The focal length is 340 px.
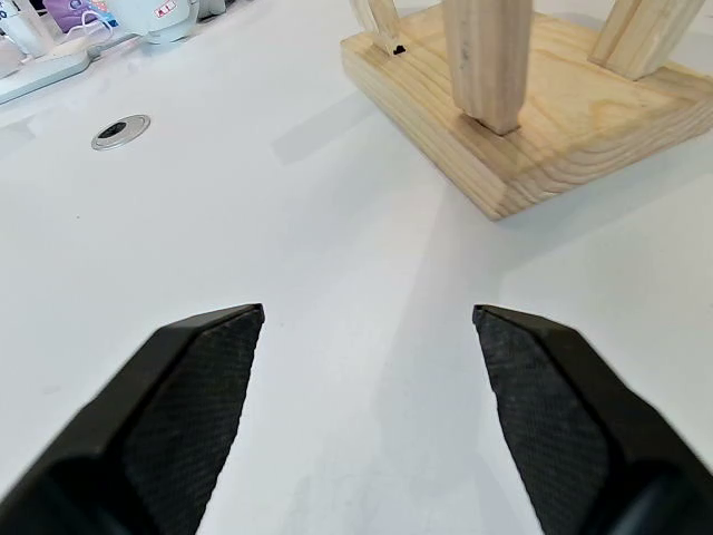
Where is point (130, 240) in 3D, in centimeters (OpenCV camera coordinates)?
(-15.3, -3.4, 22.2)

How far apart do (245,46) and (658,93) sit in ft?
1.391

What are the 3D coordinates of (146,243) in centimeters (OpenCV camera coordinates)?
(-14.0, -3.1, 21.7)

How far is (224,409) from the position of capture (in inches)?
2.99

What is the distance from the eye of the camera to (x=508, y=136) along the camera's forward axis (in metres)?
0.174

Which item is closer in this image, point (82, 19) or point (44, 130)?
point (44, 130)

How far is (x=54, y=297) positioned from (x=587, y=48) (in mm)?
369

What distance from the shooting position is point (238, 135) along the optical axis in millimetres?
279

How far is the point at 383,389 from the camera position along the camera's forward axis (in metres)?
0.135

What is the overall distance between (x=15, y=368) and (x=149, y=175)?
160 millimetres

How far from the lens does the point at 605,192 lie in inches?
6.87

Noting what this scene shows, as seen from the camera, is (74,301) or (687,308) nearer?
(687,308)

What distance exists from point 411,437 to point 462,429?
0.019m

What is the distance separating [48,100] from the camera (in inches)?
18.05

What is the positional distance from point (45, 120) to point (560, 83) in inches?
21.64

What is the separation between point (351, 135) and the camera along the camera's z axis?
250mm

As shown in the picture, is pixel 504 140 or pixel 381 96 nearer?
pixel 504 140

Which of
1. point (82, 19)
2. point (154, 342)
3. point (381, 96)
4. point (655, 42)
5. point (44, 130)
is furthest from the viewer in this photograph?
point (82, 19)

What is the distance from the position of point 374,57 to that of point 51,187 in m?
0.291

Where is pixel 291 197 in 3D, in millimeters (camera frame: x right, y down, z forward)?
(-47, -62, 220)

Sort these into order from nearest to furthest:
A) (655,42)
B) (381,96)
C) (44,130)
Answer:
1. (655,42)
2. (381,96)
3. (44,130)

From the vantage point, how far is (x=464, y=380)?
0.132m

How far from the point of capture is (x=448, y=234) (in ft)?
0.581
